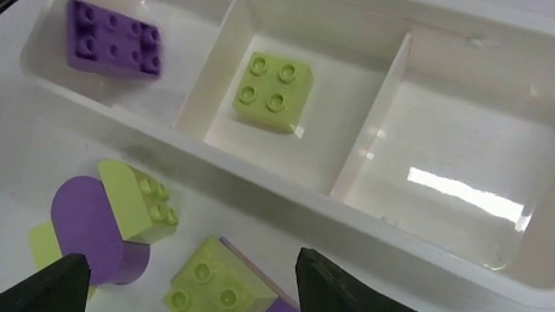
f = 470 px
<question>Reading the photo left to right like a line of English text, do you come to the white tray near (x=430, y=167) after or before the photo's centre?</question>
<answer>after</answer>
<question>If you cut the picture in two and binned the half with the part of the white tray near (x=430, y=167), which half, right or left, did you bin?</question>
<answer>right</answer>
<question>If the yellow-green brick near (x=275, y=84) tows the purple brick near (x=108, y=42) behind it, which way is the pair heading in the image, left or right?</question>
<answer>right</answer>
